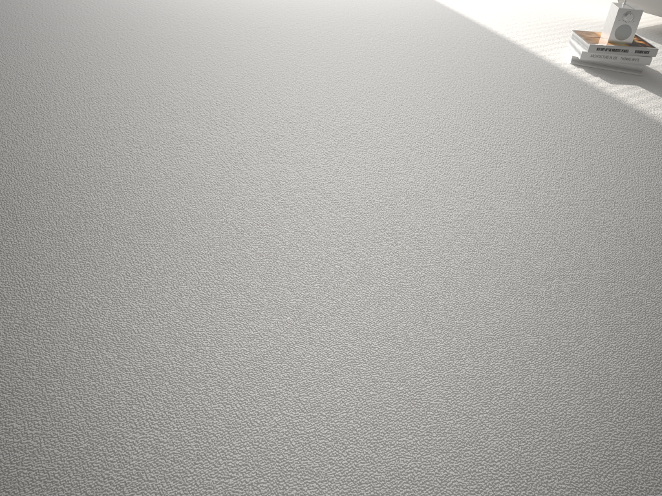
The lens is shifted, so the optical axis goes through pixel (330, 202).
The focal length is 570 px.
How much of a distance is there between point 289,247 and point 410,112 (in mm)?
776

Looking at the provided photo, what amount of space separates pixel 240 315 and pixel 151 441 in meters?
0.26

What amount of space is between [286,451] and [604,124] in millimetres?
1465

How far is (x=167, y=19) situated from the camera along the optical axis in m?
2.40

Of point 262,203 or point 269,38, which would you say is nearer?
point 262,203

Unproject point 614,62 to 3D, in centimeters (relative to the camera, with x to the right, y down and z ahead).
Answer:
(109, -53, 219)

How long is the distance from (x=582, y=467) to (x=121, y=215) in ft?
3.11

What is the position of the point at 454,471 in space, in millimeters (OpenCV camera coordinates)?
(164, 357, 757)

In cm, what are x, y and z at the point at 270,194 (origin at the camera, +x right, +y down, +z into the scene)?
(-14, -2, 130)

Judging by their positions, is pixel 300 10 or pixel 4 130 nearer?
pixel 4 130

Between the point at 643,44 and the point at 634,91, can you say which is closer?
the point at 634,91

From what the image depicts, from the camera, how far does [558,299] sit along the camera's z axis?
1.06 metres

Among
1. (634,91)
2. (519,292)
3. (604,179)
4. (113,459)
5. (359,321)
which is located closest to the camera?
(113,459)

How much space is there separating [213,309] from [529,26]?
2284 millimetres

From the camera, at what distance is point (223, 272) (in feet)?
3.49

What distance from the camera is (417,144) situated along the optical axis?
1565 millimetres

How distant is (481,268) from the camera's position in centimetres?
112

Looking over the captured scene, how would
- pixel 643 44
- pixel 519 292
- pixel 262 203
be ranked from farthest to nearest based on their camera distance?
1. pixel 643 44
2. pixel 262 203
3. pixel 519 292

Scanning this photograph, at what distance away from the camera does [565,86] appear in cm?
203

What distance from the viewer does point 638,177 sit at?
4.88 feet

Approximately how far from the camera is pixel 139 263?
1.07 metres

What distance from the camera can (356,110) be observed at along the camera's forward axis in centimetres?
173

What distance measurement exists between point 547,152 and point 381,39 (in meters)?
1.03
